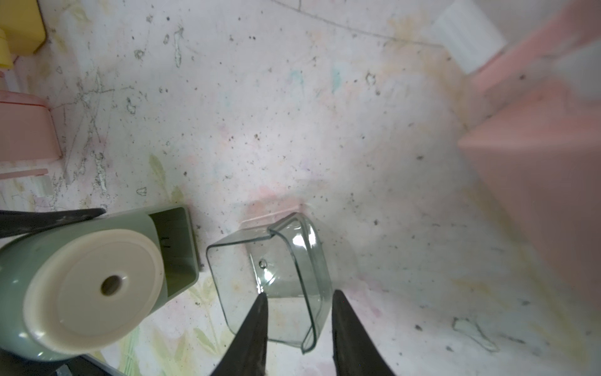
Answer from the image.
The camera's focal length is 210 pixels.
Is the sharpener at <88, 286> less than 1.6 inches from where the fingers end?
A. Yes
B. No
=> B
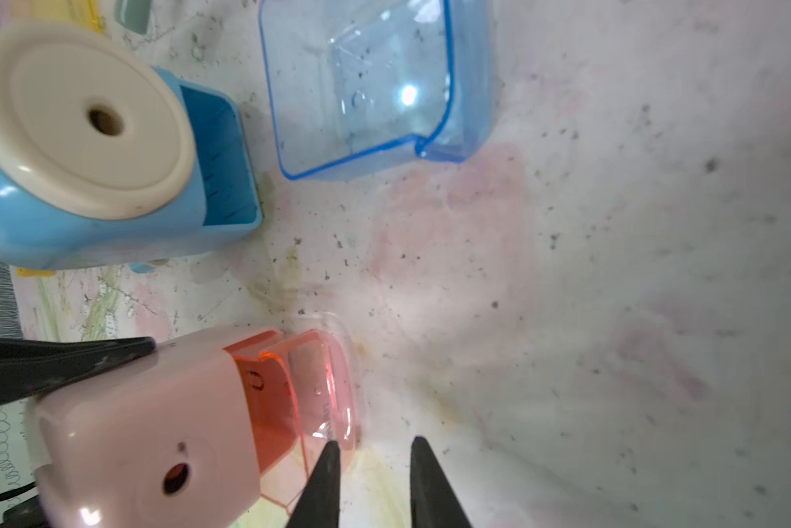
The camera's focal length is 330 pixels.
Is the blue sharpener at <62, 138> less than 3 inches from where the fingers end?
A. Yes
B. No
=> B
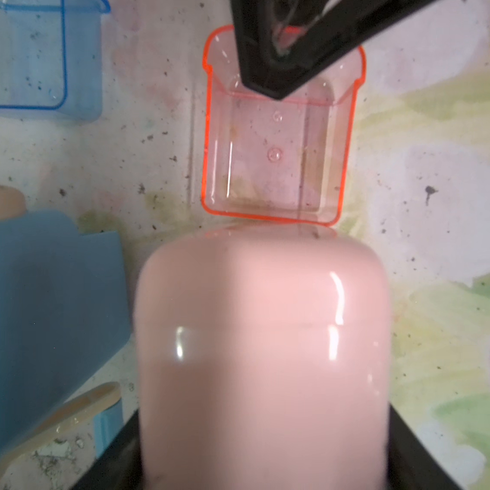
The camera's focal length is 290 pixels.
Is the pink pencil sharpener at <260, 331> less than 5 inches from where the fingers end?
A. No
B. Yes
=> B
